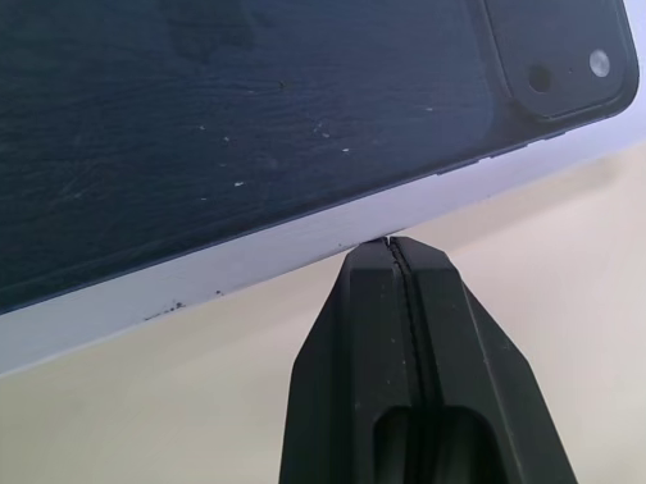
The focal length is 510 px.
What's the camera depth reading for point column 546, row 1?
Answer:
10.9 cm.
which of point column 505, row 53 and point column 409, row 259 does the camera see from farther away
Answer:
Point column 505, row 53.
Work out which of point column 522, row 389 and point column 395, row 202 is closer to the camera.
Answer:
Point column 522, row 389.
